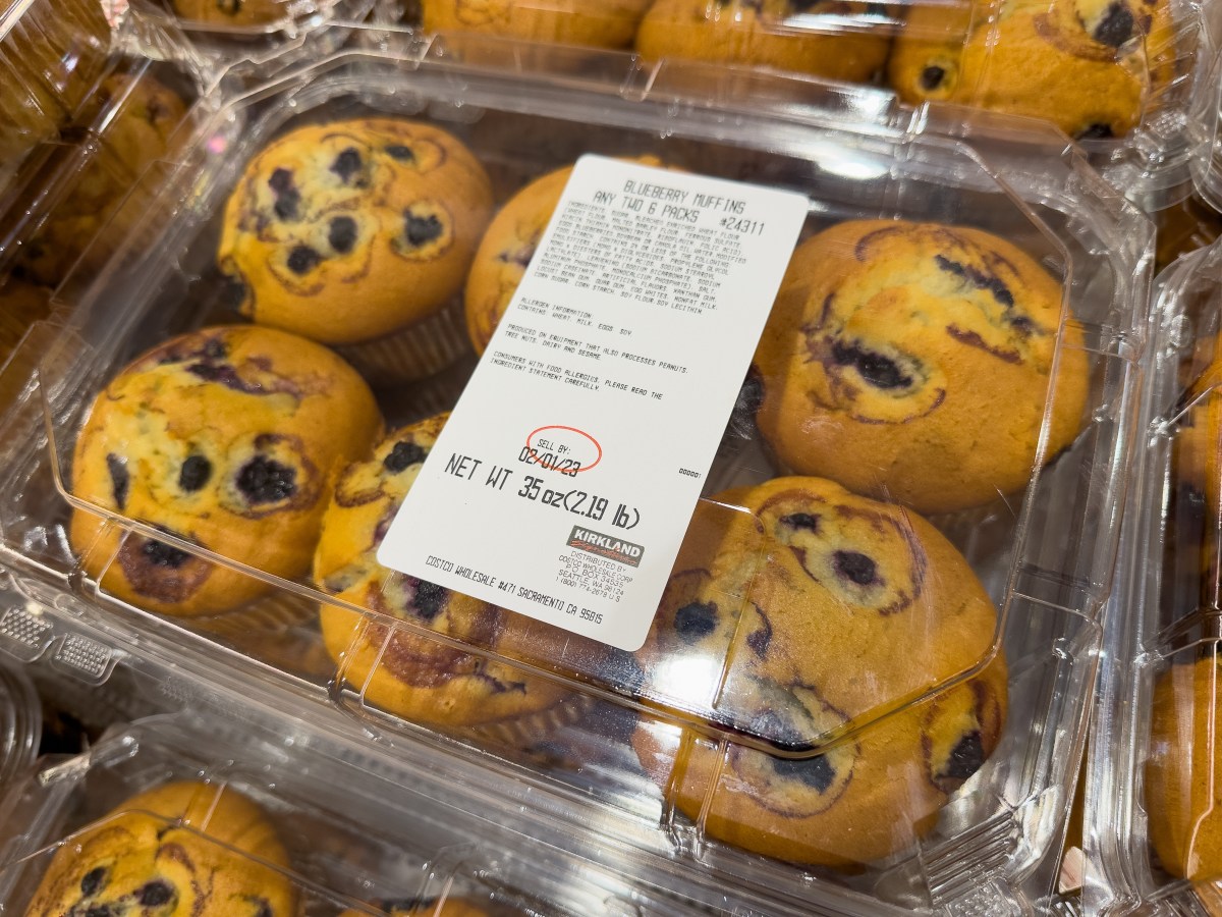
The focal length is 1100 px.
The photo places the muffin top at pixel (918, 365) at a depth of 30.5 cm.
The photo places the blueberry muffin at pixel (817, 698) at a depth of 28.4 cm.
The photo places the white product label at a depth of 32.1 cm.
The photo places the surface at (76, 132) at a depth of 42.0 cm.
